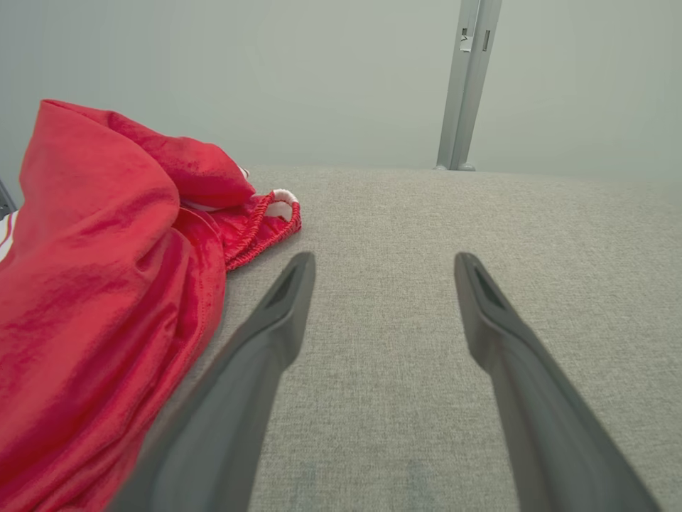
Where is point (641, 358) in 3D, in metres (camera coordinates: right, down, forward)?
(0.184, 0.064, 0.194)

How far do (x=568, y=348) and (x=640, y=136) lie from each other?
76.8cm

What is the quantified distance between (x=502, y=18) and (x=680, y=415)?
659 millimetres

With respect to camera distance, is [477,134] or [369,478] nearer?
[369,478]

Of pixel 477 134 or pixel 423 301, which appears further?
pixel 477 134

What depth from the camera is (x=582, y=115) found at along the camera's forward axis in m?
0.66

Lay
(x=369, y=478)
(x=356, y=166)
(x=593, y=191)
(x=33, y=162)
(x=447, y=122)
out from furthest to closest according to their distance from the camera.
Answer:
1. (x=356, y=166)
2. (x=447, y=122)
3. (x=593, y=191)
4. (x=33, y=162)
5. (x=369, y=478)

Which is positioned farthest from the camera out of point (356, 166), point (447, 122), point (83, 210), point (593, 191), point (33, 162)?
point (356, 166)

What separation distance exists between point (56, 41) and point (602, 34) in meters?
0.98

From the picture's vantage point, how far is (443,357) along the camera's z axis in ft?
0.66

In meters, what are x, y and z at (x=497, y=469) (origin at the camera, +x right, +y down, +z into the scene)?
(0.074, 0.101, 0.158)

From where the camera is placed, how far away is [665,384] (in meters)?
0.18

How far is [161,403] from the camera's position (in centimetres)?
17.3

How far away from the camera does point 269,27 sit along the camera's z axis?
0.59 meters

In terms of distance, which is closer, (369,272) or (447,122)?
(369,272)

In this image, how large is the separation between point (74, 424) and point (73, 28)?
741 mm

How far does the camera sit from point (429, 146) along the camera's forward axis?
0.71m

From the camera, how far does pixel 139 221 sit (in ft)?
0.59

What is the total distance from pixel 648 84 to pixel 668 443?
0.78m

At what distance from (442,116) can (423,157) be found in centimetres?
9.1

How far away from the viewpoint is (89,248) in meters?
0.16

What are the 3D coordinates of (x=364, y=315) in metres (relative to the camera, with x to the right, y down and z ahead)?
(0.015, 0.039, 0.226)

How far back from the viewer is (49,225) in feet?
0.62
